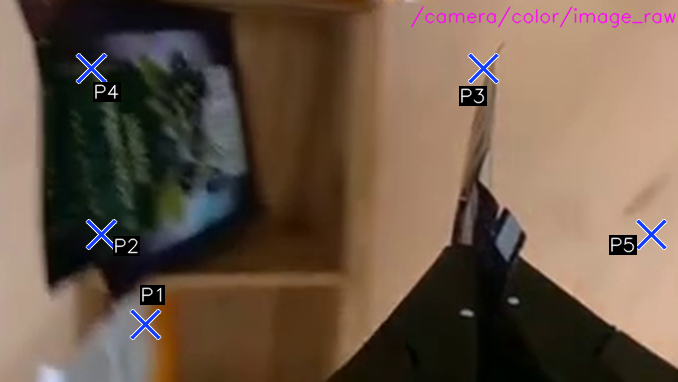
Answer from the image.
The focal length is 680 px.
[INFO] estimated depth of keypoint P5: 10 inches.
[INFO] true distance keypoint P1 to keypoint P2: 2 inches.
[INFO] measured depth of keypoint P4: 6 inches.
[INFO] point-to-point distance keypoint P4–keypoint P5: 9 inches.
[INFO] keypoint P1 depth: 8 inches.
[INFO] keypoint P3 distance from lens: 9 inches.
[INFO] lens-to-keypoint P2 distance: 6 inches.
